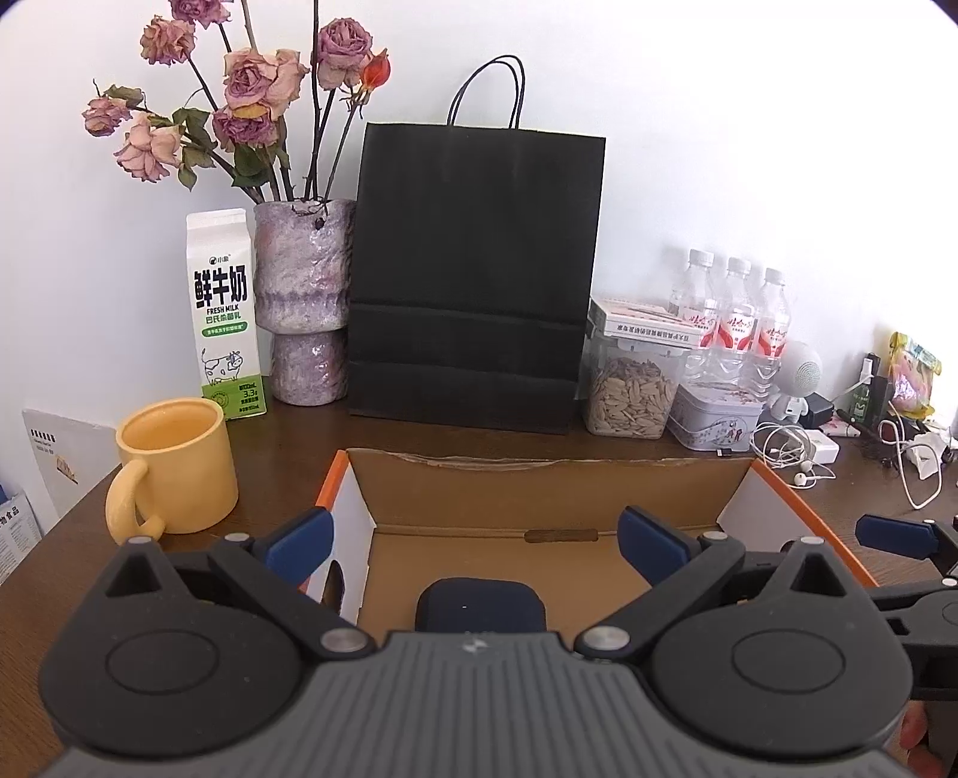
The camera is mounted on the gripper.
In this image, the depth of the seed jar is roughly 471 mm.
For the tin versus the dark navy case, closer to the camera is the dark navy case.
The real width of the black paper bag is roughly 249 mm.
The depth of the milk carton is 414 mm.
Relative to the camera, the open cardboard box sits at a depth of 313 mm.
